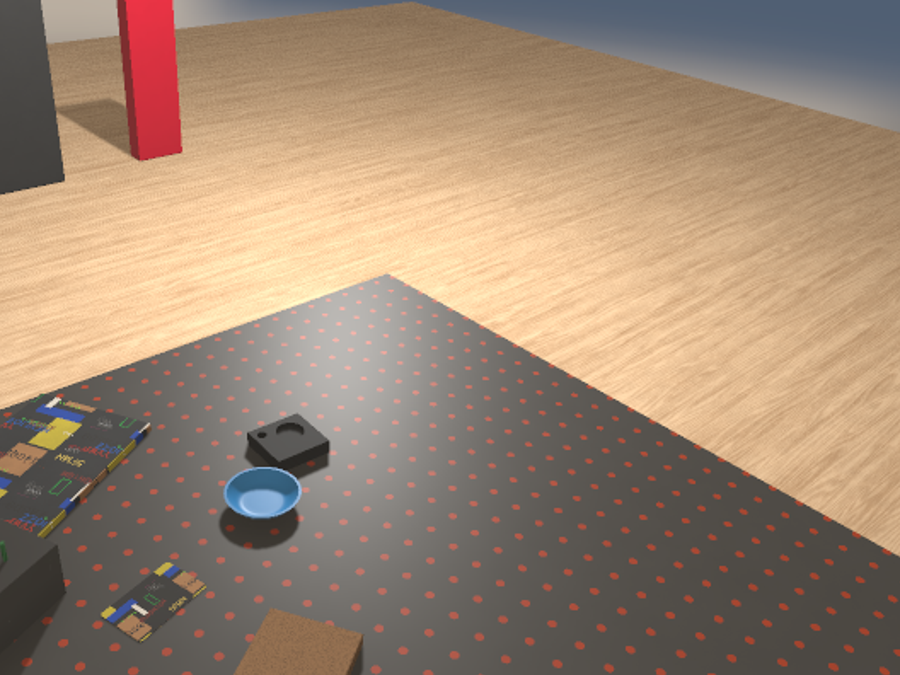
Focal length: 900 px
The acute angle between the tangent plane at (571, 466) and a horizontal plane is 0 degrees.
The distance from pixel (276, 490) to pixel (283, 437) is 8.7 centimetres.
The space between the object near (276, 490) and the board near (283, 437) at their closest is 1.1 centimetres.
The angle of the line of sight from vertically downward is 60 degrees.
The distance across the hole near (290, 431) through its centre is 3.4 centimetres.
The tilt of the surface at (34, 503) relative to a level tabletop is 0 degrees.
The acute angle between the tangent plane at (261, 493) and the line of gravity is 88 degrees.
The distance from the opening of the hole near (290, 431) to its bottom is 0.6 centimetres.
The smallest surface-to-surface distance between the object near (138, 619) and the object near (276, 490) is 8.4 centimetres.
